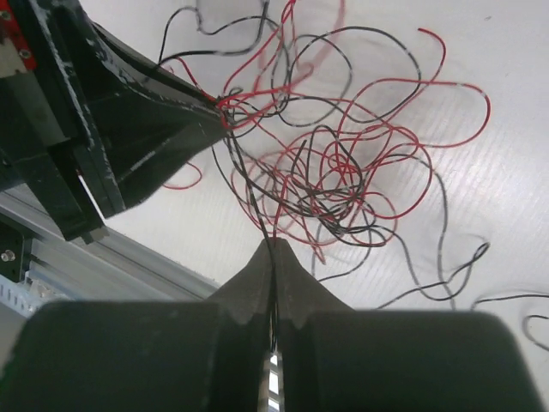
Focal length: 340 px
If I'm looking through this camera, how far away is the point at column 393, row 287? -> 271 mm.
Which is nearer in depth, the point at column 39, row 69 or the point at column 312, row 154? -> The point at column 39, row 69.
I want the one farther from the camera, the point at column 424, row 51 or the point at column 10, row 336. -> The point at column 10, row 336.
